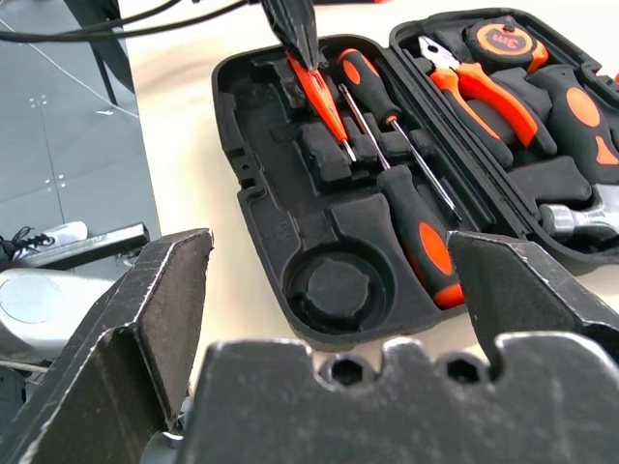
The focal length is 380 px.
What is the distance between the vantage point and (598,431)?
0.141ft

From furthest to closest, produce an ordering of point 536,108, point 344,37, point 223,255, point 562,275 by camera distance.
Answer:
point 344,37
point 536,108
point 223,255
point 562,275

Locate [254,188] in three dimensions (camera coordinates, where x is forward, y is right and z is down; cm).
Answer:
(22.6, -3.1, -2.3)

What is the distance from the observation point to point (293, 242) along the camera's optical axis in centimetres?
21.3

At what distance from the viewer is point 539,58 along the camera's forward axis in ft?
1.001

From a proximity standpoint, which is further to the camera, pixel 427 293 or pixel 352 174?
pixel 352 174

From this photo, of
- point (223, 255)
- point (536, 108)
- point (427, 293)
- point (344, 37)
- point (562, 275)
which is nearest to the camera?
point (562, 275)

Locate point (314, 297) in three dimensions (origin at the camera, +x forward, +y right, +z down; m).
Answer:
(0.200, 0.004, 0.035)

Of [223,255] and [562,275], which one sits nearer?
[562,275]

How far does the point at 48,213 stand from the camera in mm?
1129

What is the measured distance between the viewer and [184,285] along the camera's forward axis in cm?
7.9

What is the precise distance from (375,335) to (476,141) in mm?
149

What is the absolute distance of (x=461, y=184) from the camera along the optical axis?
0.781ft

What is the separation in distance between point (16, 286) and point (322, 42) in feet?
1.134

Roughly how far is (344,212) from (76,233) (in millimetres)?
1060

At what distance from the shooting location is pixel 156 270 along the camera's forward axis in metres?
0.068

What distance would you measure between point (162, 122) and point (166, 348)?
272 millimetres

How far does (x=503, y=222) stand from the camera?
21.6cm

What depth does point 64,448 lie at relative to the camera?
0.163ft

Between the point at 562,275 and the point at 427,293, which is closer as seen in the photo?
the point at 562,275

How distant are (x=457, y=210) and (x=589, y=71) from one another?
0.557ft

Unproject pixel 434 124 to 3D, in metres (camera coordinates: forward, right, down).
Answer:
(0.260, 0.086, -0.071)
